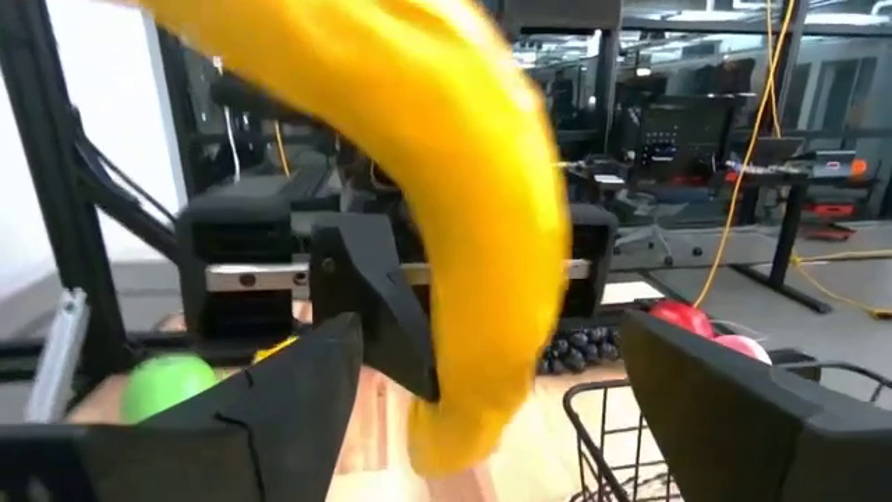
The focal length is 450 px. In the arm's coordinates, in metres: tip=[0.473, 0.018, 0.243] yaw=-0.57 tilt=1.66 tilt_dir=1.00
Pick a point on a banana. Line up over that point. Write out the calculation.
Banana: pixel (474, 236)
Going straight down, the gripper lands at: (497, 354)
Error right in the image ~ -0.006 m
Error up in the image ~ -0.003 m
Image right, in the arm's axes = (cos(yaw), sin(yaw)) = (cos(-0.57), sin(-0.57)) = (0.842, -0.540)
Image up, in the arm's axes = (-sin(yaw), cos(yaw)) = (0.540, 0.842)
Move = error right * image right + error up * image up = -0.006 * (0.842, -0.540) + (-0.003) * (0.540, 0.842) = (-0.007, 0.001) m
Goal = tip + move = (0.473, 0.018) + (-0.007, 0.001) = (0.466, 0.019) m
Distance to move = sqrt((-0.007)**2 + 0.001**2) = 0.007 m
Lined up already (within 0.02 m)? 0.007 < 0.02, so yes
